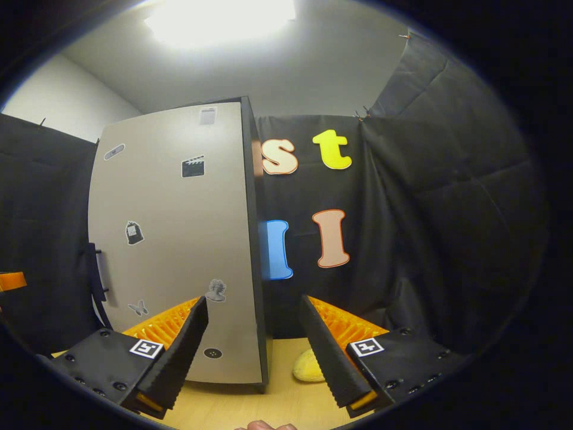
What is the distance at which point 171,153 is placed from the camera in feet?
0.942

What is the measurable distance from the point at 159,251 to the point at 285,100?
4.153ft

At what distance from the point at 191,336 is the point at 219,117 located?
378 millimetres

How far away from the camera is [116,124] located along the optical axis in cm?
26.6

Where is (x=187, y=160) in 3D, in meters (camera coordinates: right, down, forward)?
(-0.171, -0.111, 0.290)

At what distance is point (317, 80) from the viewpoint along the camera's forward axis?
1044 mm

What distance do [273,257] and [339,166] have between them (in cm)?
61.9

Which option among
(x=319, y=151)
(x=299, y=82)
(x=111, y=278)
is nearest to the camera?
(x=111, y=278)

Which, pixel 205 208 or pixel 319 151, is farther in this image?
pixel 319 151

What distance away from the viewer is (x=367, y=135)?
961 millimetres

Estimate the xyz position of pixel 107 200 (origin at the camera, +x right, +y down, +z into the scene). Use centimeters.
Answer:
(-35.6, -3.6, 25.5)

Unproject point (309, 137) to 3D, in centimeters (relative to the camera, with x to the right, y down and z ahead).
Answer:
(14.2, -48.2, 97.5)

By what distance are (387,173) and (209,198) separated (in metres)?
0.858

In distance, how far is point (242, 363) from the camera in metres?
0.272

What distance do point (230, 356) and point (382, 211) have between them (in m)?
0.918

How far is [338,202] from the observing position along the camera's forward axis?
36.62 inches

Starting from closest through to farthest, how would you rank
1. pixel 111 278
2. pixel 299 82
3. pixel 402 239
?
1. pixel 111 278
2. pixel 402 239
3. pixel 299 82

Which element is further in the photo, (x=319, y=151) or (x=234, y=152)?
(x=319, y=151)

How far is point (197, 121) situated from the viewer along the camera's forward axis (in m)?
0.299

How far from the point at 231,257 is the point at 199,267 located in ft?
0.198

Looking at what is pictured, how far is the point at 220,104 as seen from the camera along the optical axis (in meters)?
0.310

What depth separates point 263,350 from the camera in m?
0.276

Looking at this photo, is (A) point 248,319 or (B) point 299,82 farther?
(B) point 299,82
